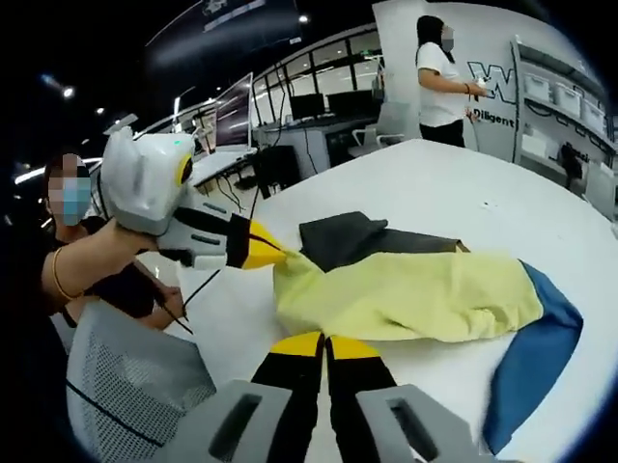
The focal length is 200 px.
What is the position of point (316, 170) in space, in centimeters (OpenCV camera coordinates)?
(-4.9, -82.4, 225.8)

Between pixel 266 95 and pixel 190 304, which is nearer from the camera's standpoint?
pixel 190 304

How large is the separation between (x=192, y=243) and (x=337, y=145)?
216.7 cm

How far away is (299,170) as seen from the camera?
7.985ft

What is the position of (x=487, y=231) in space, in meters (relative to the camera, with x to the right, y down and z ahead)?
(0.312, -0.018, 0.287)

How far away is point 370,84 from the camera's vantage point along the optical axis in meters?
2.591

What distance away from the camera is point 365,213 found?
39.4cm

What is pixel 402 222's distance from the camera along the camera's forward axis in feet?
1.157

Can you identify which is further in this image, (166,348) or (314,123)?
(314,123)

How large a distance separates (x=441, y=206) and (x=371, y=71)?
11.381 ft

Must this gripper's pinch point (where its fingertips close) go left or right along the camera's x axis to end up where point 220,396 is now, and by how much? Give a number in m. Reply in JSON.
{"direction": "left", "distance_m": 0.044}

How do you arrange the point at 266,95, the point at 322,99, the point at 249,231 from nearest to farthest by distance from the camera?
the point at 249,231 < the point at 322,99 < the point at 266,95

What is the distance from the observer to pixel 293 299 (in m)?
0.186

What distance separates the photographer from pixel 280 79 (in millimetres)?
3758

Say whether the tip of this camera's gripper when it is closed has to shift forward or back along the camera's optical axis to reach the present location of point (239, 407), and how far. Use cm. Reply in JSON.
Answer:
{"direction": "back", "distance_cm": 8.3}

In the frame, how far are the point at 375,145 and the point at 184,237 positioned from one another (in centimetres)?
222.7

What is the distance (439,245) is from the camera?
0.277 meters

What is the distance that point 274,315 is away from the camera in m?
0.242

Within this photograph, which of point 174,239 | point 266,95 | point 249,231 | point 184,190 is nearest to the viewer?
point 174,239

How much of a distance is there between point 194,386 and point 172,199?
0.209 m

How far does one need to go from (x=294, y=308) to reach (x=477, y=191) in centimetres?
52.4

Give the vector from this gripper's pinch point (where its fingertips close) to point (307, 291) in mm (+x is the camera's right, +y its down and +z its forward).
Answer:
(-24, -7, 64)

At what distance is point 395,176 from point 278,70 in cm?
518.8

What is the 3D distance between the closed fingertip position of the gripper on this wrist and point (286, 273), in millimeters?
101

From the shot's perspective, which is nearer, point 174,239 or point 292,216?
point 174,239

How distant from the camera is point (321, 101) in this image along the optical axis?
7.894 ft

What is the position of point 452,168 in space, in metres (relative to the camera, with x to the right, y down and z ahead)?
(0.436, -0.242, 0.540)
